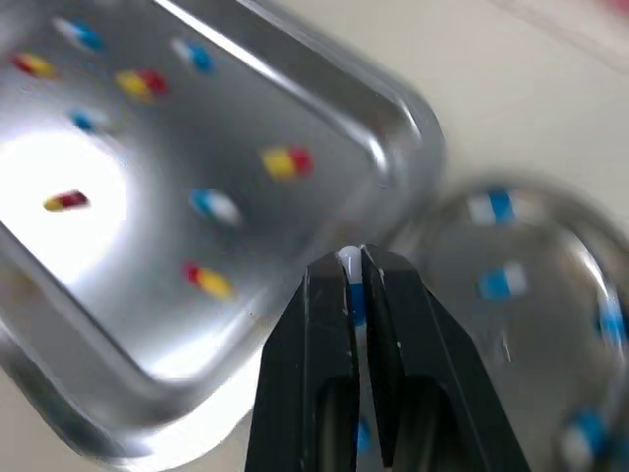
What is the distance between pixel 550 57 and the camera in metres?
0.223

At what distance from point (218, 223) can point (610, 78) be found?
0.234 meters

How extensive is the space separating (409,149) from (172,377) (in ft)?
0.482

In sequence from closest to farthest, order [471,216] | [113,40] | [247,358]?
[247,358] < [471,216] < [113,40]

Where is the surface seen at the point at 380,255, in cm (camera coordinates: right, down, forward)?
(1.5, 0.4, 8.7)

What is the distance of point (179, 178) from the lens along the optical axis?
7.84 inches

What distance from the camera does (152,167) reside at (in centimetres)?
20.2

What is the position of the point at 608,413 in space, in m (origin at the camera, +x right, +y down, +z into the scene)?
(0.115, 0.070, 0.149)

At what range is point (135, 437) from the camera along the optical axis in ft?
0.453

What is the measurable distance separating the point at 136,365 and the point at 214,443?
5.3cm

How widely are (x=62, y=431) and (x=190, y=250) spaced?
85 millimetres

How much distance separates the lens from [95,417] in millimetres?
142

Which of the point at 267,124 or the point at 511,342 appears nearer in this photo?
the point at 511,342

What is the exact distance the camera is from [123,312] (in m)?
0.174

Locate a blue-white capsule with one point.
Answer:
[356,295]

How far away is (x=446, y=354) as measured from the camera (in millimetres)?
62

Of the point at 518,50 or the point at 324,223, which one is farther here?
the point at 518,50

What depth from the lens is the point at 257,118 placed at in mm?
212
